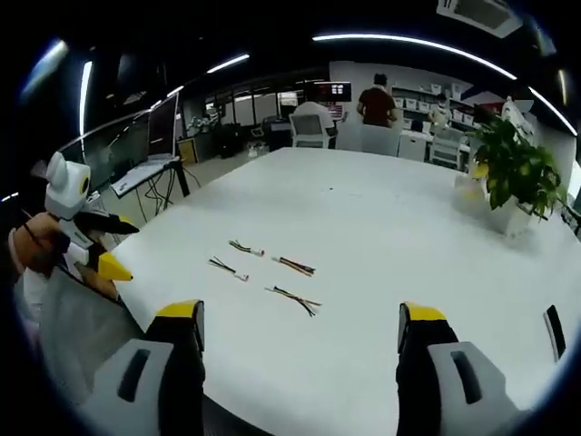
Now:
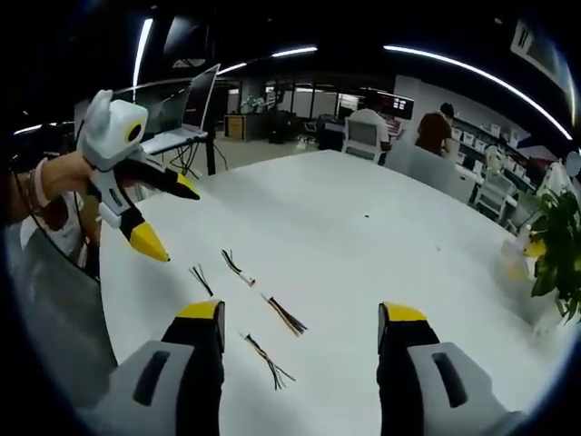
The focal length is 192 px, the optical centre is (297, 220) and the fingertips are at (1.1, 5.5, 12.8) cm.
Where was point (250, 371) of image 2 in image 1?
[285, 310]
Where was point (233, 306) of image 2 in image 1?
[255, 273]
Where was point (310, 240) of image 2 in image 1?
[294, 215]
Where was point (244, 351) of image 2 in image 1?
[275, 298]
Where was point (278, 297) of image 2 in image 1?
[285, 256]
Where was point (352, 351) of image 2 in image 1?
[360, 276]
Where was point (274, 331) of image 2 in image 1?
[294, 278]
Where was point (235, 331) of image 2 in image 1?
[263, 288]
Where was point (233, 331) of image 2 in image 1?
[261, 288]
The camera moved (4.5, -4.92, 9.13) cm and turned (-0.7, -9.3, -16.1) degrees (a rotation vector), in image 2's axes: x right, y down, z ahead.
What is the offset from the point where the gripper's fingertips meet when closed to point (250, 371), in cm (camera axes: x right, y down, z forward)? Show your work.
Same point in image 1: (285, 310)
Lens distortion: too large to triangulate
Estimated depth ≈ 16.4 cm
Right of the camera ≈ -5.4 cm
Down from the camera ≈ 17.2 cm
From the fingertips = (right, down, depth) - fingertips = (-5.4, 17.2, 16.4) - (1.1, 5.5, 12.8) = (-6.5, 11.7, 3.6) cm
Between the fingers? no
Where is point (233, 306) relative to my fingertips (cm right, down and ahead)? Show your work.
Same point in image 1: (255, 273)
Lens distortion: too large to triangulate
Estimated depth ≈ 23.7 cm
Right of the camera ≈ -8.8 cm
Down from the camera ≈ 12.0 cm
From the fingertips = (right, down, depth) - fingertips = (-8.8, 12.0, 23.7) - (1.1, 5.5, 12.8) = (-9.9, 6.5, 10.9) cm
Between the fingers? no
